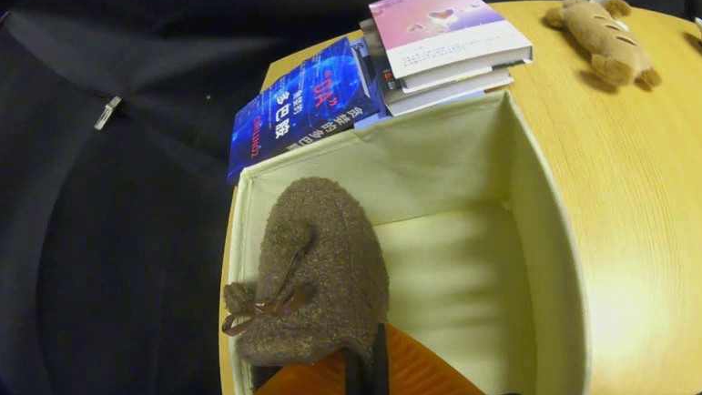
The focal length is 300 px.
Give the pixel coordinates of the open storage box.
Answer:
(554, 272)

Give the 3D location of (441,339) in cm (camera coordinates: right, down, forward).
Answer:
(9.1, 16.6, 26.4)

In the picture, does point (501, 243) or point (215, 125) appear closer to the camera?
point (501, 243)

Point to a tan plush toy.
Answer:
[605, 40]

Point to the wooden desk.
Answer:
(646, 182)

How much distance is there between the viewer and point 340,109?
0.351 m

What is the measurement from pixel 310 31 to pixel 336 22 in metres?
0.069

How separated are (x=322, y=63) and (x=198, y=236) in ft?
2.086

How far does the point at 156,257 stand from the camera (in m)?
0.655

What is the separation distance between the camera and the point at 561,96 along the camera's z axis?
11.72 inches

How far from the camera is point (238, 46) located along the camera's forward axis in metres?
0.630

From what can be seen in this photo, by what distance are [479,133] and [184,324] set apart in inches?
32.82

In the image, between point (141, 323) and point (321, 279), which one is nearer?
point (321, 279)

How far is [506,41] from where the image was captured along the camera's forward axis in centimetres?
25.2

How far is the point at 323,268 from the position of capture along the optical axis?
0.135 m

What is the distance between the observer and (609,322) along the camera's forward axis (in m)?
0.186

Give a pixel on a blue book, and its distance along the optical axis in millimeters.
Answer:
(304, 108), 394 millimeters

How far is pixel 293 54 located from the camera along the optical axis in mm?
631

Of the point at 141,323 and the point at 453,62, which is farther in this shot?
the point at 141,323

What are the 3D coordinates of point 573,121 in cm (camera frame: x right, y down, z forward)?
(26.7, -11.2, 28.0)

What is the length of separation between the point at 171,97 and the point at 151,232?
444 millimetres
